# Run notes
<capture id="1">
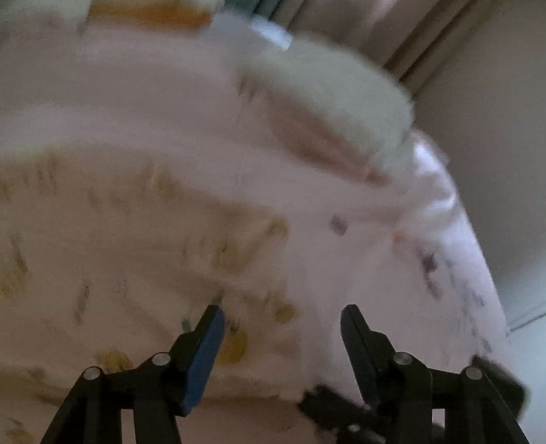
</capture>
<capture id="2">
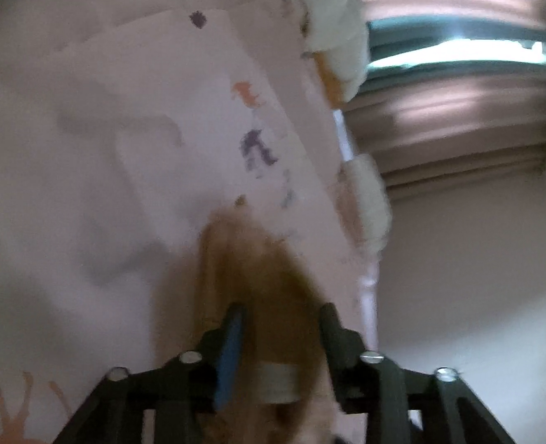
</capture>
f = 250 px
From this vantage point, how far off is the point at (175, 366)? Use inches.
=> 2.7
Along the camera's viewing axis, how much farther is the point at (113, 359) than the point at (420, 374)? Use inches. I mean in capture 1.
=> 2.3
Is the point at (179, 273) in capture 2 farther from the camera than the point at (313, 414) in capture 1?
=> No
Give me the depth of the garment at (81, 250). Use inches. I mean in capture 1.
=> 5.8
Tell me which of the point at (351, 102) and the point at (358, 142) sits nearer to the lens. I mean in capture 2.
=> point at (351, 102)
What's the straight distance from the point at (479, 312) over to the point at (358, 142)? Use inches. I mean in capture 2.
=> 47.4
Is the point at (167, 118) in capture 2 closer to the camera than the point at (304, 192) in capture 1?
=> Yes
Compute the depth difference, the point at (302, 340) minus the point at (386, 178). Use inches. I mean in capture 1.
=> -5.2
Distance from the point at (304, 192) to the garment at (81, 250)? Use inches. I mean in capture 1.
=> 9.1
